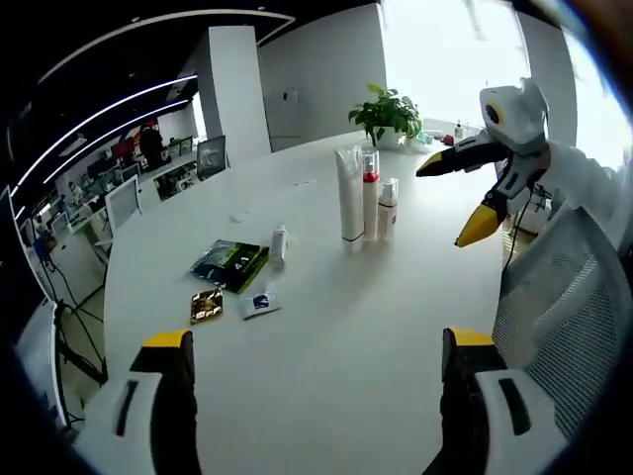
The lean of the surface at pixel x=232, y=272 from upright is 88°.
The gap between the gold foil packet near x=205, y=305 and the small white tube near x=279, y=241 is 3.7 inches.
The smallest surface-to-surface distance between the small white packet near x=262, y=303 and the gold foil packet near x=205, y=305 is 1.2 inches.
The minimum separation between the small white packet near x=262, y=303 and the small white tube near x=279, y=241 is 2.0 inches.
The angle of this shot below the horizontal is 36°.
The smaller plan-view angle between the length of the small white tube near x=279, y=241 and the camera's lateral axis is 89°.
